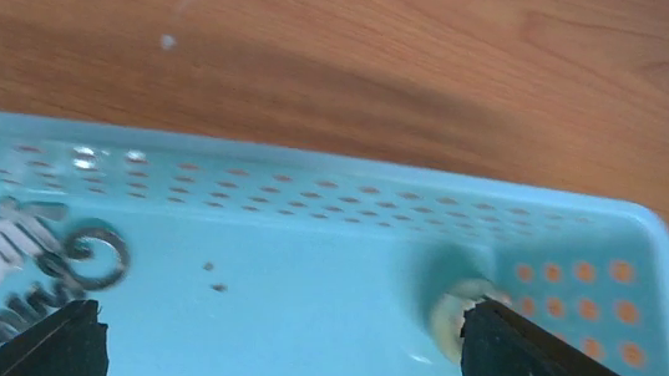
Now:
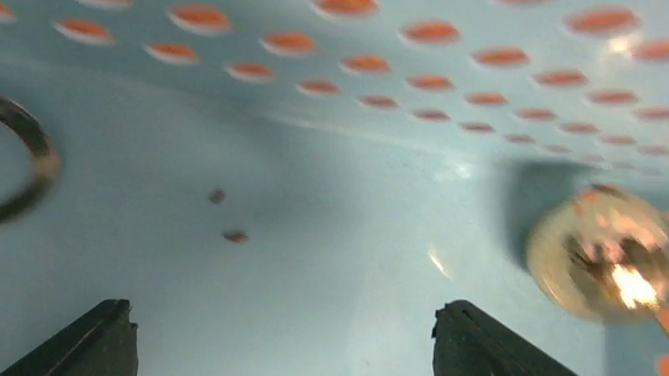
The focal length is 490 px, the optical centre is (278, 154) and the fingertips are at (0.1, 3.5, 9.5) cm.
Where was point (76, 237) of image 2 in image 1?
[138, 293]
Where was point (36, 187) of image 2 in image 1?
[121, 269]
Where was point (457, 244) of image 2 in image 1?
[374, 303]
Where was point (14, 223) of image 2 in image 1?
[109, 288]
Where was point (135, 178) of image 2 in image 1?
[166, 261]
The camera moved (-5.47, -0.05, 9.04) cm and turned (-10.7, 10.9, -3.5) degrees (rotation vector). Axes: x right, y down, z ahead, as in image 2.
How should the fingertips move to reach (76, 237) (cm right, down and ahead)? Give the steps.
In image 1: (138, 293)
Lens distortion: small
With the camera's turn undone = (138, 293) rotated by (10.7, -10.9, 3.5) degrees = (31, 193)
Parallax in x = 31 − 76 = -45 px
Pixels from centre = 31 − 278 = -247 px
Depth = (focal length × move right − pixels from centre × move ahead) ÷ parallax = (490 × (-5.47) − (-247) × 9.04) ÷ (-45) = (-2680.3 − (-2232.88)) ÷ (-45) = -447.42 ÷ (-45) = 9.9 cm
Right of the camera = (x − centre x) × depth ÷ focal length = (76 − 278) × 9.9 ÷ 490 = -4.1 cm
Down from the camera = (y − centre y) × depth ÷ focal length = (237 − 154) × 9.9 ÷ 490 = 1.7 cm
Offset = (right, down, depth) − fingertips = (-4.1, 1.7, 9.9) − (0.1, 3.5, 9.5) = (-4.2, -1.8, 0.4) cm
Is that point where the fingertips would close? maybe
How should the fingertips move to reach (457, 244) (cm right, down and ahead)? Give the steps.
In image 1: (374, 303)
Lens distortion: small
With the camera's turn undone = (374, 303) rotated by (10.7, -10.9, 3.5) degrees = (272, 208)
Parallax in x = 272 − 457 = -185 px
Pixels from centre = 272 − 278 = -6 px
Depth = (focal length × move right − pixels from centre × move ahead) ÷ parallax = (490 × (-5.47) − (-6) × 9.04) ÷ (-185) = (-2680.3 − (-54.24)) ÷ (-185) = -2626.06 ÷ (-185) = 14.2 cm
Right of the camera = (x − centre x) × depth ÷ focal length = (457 − 278) × 14.2 ÷ 490 = 5.2 cm
Down from the camera = (y − centre y) × depth ÷ focal length = (244 − 154) × 14.2 ÷ 490 = 2.6 cm
Offset = (right, down, depth) − fingertips = (5.2, 2.6, 14.2) − (0.1, 3.5, 9.5) = (5.1, -0.9, 4.7) cm
Is that point where the fingertips would close? no
